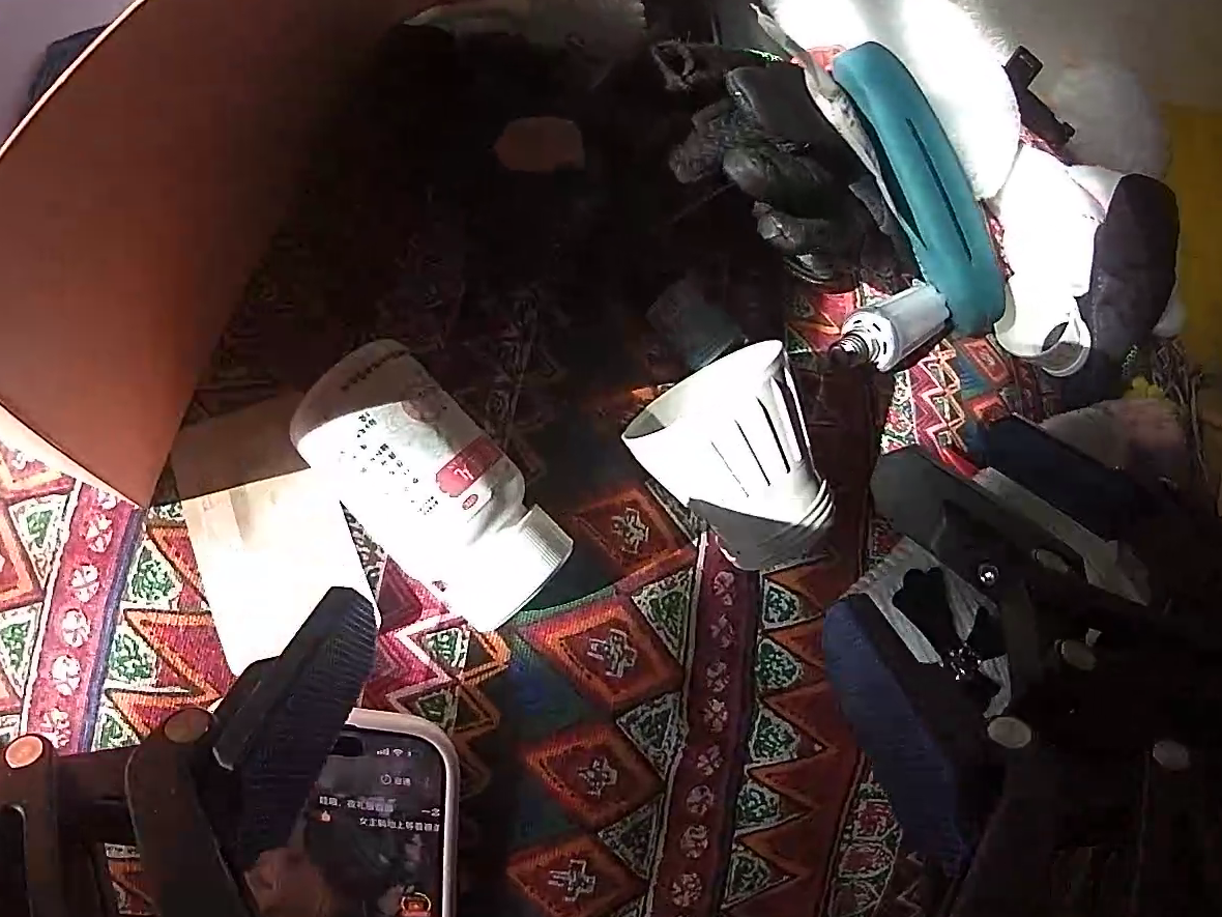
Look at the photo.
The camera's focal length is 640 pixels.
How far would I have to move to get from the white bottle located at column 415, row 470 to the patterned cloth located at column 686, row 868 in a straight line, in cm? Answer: 14.0 centimetres.
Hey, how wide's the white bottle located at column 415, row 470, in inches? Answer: 1.5 inches.
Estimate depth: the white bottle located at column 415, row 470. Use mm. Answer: 147 millimetres.
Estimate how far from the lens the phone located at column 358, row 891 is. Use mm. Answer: 125 millimetres.
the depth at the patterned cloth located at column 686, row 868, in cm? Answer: 15.5 centimetres.
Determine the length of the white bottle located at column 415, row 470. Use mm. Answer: 76 millimetres.
